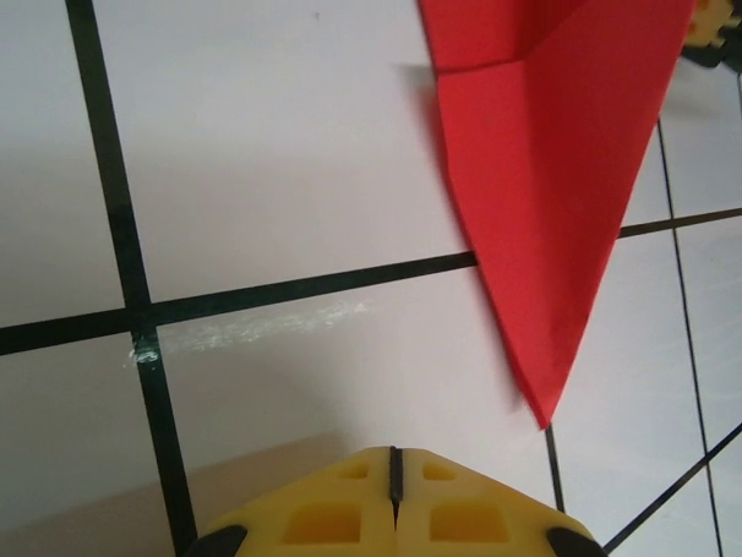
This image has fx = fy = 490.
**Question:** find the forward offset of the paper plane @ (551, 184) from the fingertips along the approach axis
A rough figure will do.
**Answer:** About 7 centimeters along the axis.

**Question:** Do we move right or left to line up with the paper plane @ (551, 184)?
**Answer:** It's right for the paper plane @ (551, 184).

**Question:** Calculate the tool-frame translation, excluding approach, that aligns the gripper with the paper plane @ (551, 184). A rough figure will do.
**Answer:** It's 4 centimeters to the right and 4 centimeters up.

